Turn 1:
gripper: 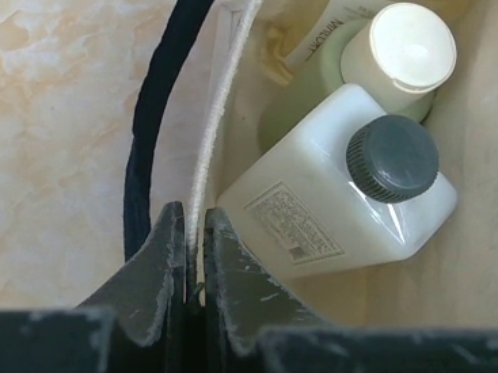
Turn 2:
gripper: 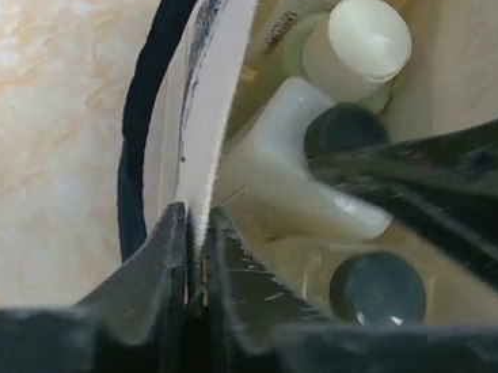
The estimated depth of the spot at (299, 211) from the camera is 24.0 centimeters.
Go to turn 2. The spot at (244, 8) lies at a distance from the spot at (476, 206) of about 7.9 centimeters.
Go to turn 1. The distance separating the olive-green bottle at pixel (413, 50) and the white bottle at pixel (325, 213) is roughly 9.2 centimeters.
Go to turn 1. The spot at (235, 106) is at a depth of 39.3 centimeters.
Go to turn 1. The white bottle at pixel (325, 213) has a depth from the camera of 24.0 centimeters.
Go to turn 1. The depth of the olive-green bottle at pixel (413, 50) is 26.0 centimeters.
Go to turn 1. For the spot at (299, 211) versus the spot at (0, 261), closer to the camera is the spot at (299, 211).
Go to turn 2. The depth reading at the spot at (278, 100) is 23.2 centimeters.
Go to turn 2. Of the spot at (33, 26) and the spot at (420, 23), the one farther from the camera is the spot at (33, 26).
